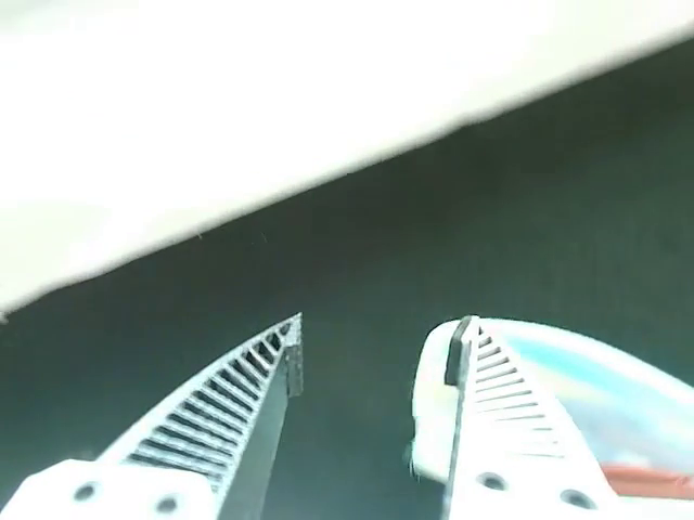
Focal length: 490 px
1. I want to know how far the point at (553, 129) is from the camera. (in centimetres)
45.7
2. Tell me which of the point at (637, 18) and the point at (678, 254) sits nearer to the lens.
point at (678, 254)
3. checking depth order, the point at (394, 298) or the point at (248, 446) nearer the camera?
point at (248, 446)
